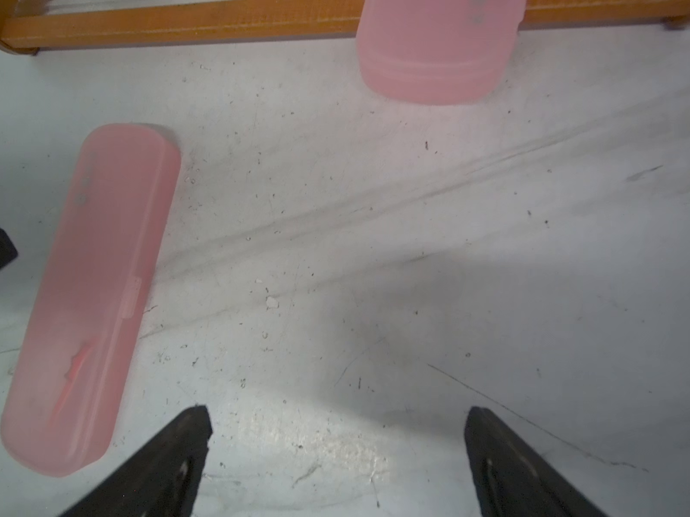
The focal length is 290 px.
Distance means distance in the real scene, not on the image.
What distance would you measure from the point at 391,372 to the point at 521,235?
9.8 centimetres

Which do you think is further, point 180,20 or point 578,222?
point 180,20

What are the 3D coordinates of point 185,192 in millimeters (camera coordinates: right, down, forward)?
(-114, -44, 205)

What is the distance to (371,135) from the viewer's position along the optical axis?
0.18m

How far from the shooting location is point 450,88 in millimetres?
143

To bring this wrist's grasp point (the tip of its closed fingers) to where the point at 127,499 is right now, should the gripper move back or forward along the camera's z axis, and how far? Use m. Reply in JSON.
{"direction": "back", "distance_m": 0.036}

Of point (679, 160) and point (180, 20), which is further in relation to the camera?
point (180, 20)

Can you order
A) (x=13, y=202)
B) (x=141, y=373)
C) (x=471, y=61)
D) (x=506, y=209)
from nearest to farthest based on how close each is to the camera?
(x=471, y=61)
(x=506, y=209)
(x=141, y=373)
(x=13, y=202)

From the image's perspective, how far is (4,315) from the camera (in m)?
0.22

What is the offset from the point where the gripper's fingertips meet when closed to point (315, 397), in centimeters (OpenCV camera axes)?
(-1.6, 2.3, 6.9)

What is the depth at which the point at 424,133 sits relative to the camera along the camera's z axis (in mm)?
177

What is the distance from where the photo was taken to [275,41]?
0.21 metres

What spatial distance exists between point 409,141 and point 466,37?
0.05 m

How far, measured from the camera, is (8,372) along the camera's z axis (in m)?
0.21

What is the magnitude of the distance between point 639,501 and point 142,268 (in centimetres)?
29.1

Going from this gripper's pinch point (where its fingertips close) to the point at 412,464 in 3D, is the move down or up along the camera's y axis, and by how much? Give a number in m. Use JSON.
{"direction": "down", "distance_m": 0.048}

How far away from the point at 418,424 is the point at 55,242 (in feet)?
0.94

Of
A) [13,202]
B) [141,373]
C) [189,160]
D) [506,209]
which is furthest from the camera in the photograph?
[13,202]

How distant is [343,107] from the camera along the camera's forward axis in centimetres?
19.1

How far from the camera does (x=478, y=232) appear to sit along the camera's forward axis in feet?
0.53

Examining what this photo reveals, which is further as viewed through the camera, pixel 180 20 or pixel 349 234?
pixel 180 20

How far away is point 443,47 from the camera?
0.14 meters

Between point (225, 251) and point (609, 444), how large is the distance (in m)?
0.22

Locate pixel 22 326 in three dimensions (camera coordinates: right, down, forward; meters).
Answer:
(-0.246, 0.049, 0.216)

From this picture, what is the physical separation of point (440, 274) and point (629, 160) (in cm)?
11.0

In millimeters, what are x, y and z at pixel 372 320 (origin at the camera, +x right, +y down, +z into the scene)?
(15, 33, 165)

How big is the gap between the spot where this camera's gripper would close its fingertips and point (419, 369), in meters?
0.07
